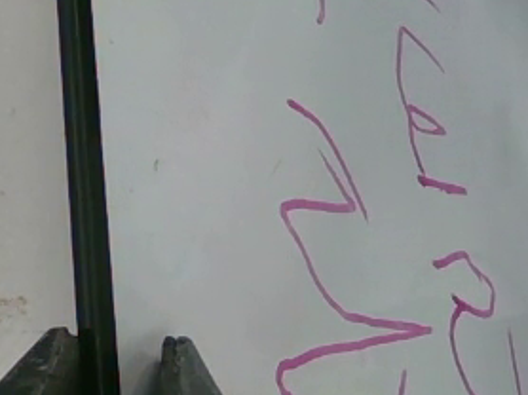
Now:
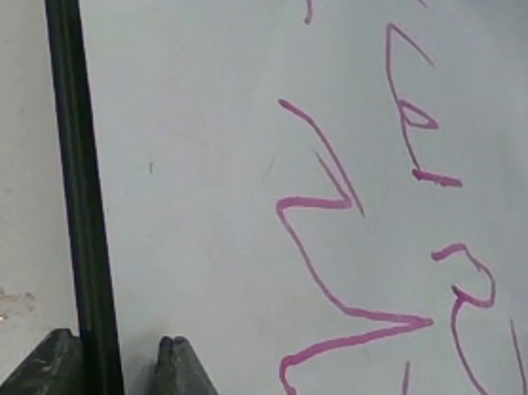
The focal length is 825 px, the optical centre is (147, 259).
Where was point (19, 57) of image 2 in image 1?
[11, 58]
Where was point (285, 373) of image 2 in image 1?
[282, 377]
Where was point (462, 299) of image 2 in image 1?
[461, 308]
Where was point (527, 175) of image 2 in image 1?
[521, 177]
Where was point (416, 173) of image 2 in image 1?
[422, 180]
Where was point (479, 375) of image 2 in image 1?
[474, 381]
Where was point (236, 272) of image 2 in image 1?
[227, 282]
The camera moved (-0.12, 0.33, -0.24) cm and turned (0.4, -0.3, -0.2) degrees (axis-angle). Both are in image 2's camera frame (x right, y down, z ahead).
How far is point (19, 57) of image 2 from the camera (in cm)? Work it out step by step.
Match in image 1: (11, 58)
Lens distortion: small
Without the rotation = (11, 58) rotated by (-0.4, 0.3, 0.2) degrees = (16, 64)
Shift in y = 64 - 57 = 7 px, too small to triangulate
Estimated depth: about 36.0 cm
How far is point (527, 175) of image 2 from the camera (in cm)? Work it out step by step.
Match in image 1: (521, 177)
Lens distortion: small
Without the rotation = (521, 177) rotated by (-0.4, 0.3, 0.2) degrees = (526, 184)
Shift in y = 184 - 175 = 9 px, too small to triangulate
Estimated depth: about 28.8 cm
